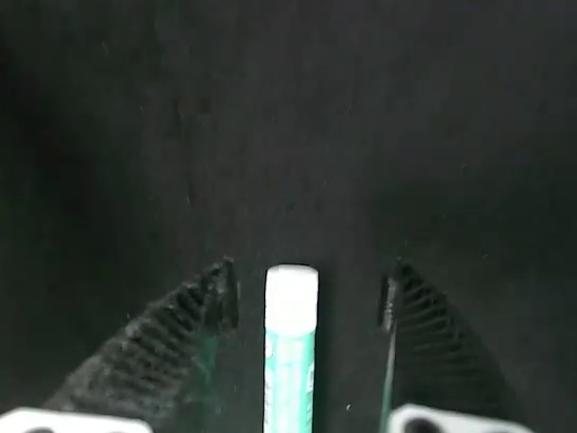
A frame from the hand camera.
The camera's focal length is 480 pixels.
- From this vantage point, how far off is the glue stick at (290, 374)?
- It's roughly 7.7 inches from the lens.
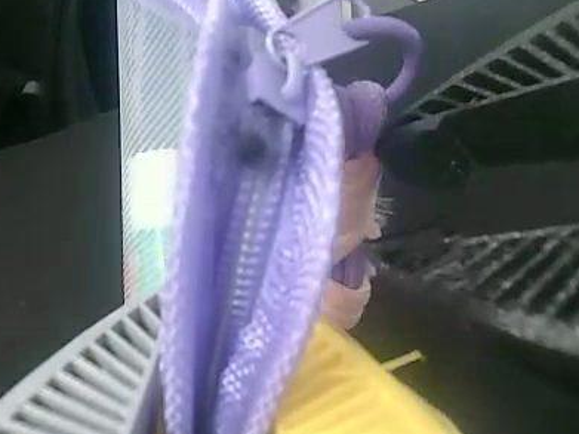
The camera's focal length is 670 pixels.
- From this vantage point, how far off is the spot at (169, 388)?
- It's roughly 3.8 inches from the lens.
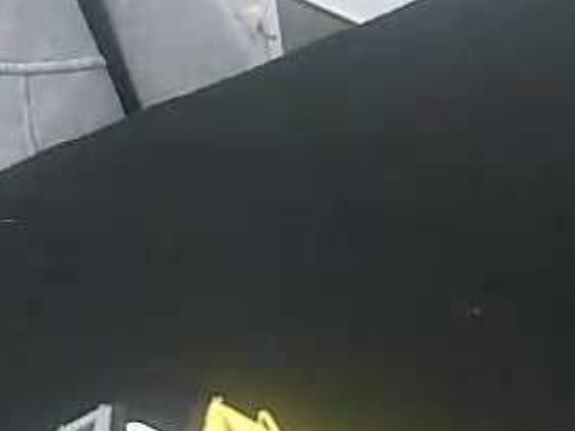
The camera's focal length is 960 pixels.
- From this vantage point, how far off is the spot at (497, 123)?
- It's roughly 16.5 inches from the lens.
